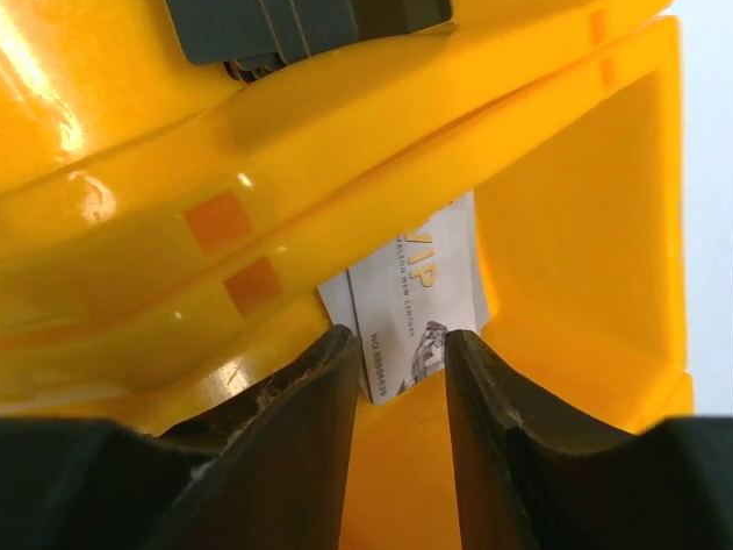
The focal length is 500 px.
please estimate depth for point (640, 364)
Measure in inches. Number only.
6.4
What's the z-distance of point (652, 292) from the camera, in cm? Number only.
14.9
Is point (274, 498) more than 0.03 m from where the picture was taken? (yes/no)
Yes
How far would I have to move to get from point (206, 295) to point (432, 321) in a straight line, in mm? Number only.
127
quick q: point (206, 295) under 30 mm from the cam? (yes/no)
No
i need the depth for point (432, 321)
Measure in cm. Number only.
18.4
